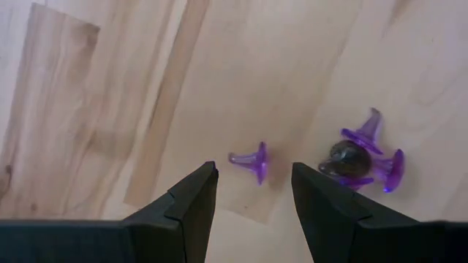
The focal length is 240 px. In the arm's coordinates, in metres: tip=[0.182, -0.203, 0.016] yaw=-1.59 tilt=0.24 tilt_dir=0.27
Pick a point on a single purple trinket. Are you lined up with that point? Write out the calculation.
Single purple trinket: at (248, 158)
Going straight down, the gripper lands at: (256, 161)
Offset right in the image ≈ -0.004 m
Offset up in the image ≈ 0.002 m
Image right, in the arm's axes = (cos(yaw), sin(yaw)) = (cos(-1.59), sin(-1.59)) = (-0.019, -1.000)
Image up, in the arm's axes = (-sin(yaw), cos(yaw)) = (1.000, -0.019)
Move = offset right × image right + offset up × image up = -0.004 × (-0.019, -1.000) + 0.002 × (1.000, -0.019) = (0.002, 0.004) m
Goal = tip + move = (0.182, -0.203) + (0.002, 0.004) = (0.184, -0.199) m
Distance to move = √(0.002² + 0.004²) = 0.004 m
Lined up (within 0.02 m)? 0.004 < 0.02, so yes
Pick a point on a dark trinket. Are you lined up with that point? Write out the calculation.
Dark trinket: at (349, 155)
Going straight down, the gripper lands at: (256, 161)
Offset right in the image ≈ 0.048 m
Offset up in the image ≈ 0.006 m
Image right, in the arm's axes = (cos(yaw), sin(yaw)) = (cos(-1.59), sin(-1.59)) = (-0.019, -1.000)
Image up, in the arm's axes = (-sin(yaw), cos(yaw)) = (1.000, -0.019)
Move = offset right × image right + offset up × image up = 0.048 × (-0.019, -1.000) + 0.006 × (1.000, -0.019) = (0.005, -0.048) m
Goal = tip + move = (0.182, -0.203) + (0.005, -0.048) = (0.187, -0.251) m
Distance to move = √(0.005² + (-0.048)²) = 0.048 m
Lined up (within 0.02 m)? 0.048 ≥ 0.02, so no
